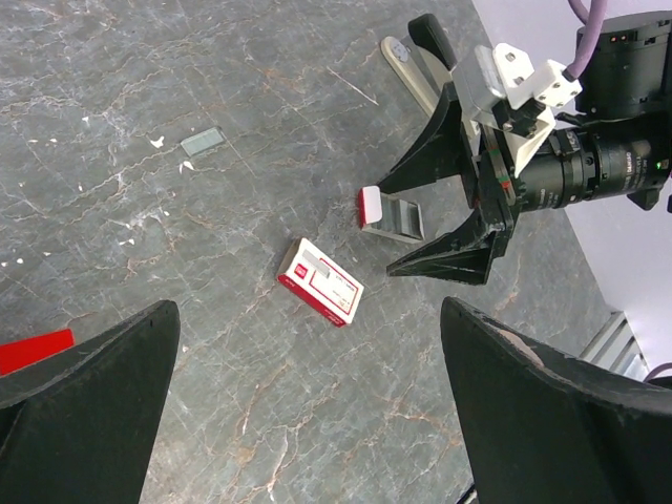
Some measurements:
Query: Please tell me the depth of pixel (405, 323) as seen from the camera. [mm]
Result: Approximately 412 mm.
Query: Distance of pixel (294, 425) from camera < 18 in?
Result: Yes.
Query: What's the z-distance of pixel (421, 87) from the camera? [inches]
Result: Approximately 21.2 in.
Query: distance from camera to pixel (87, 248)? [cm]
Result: Approximately 25.9 cm.
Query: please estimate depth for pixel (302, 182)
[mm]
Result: Approximately 382 mm.
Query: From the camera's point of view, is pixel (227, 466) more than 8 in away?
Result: Yes.
